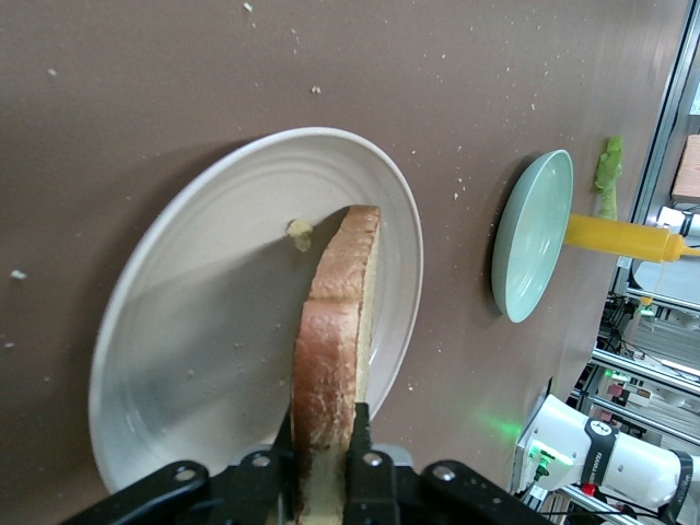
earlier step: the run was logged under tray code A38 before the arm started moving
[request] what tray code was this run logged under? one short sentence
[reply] the run was logged under tray code A38.
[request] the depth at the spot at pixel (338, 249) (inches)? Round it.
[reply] 6
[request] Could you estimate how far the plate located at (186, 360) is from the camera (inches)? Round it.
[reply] 6
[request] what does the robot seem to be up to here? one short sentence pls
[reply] it looks like the gripper is handling a slice of bread over a white plate, maybe to make a sandwich.
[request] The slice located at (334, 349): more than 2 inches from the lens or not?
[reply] yes
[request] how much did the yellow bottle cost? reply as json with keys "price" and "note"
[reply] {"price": null, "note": "can't tell the price from the photo"}
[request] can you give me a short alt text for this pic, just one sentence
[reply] a black gripper holds a piece of bread at a white plate on a crumb-covered brown table, with a mint green dish and a yellow bottle nearby.
